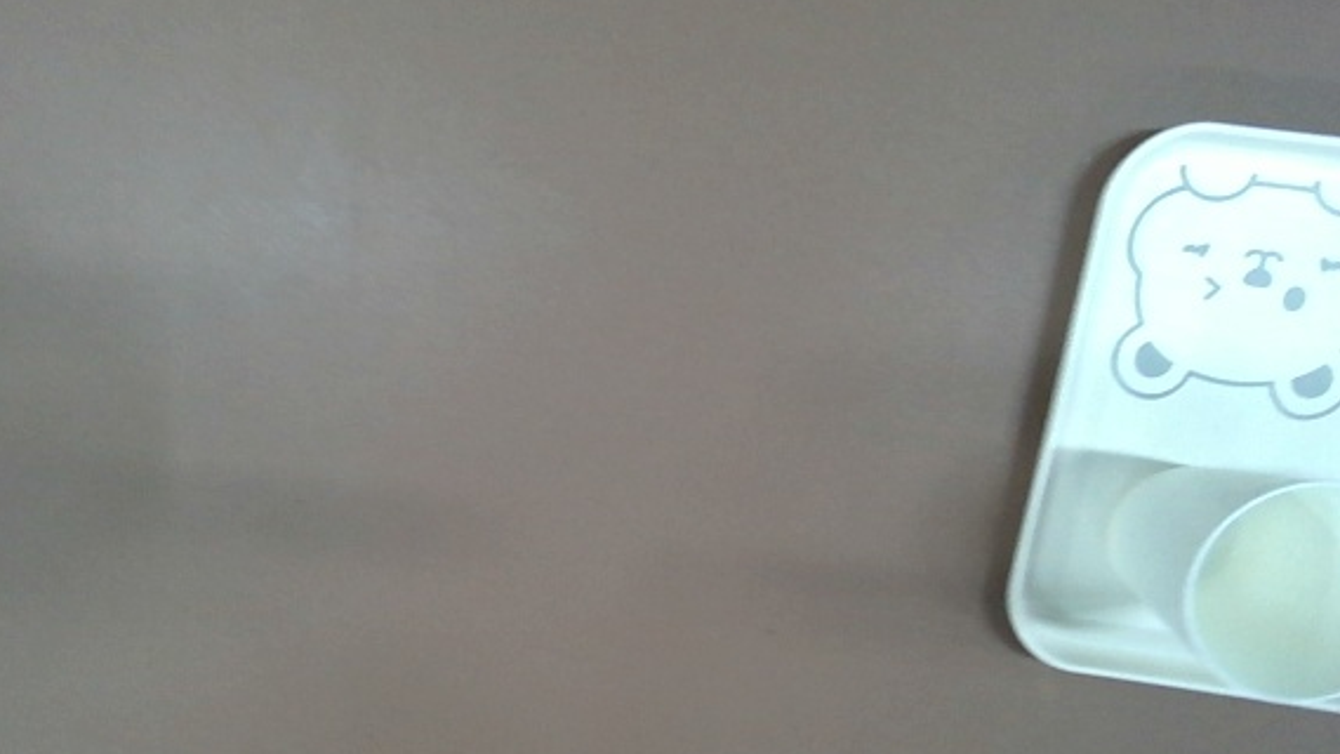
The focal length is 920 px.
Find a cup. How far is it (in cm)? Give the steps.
Location: (1188, 543)
Endpoints: (1224, 472), (1224, 679)
Span in pixels = 679 - 472 = 207 px
Physical span ≈ 7.5 cm
Distance from the camera = focal length · physical span / span in pixels = 920 · 7.5 / 207 = 33.3 cm
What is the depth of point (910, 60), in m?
0.356
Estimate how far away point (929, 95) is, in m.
0.358
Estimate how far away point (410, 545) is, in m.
0.415
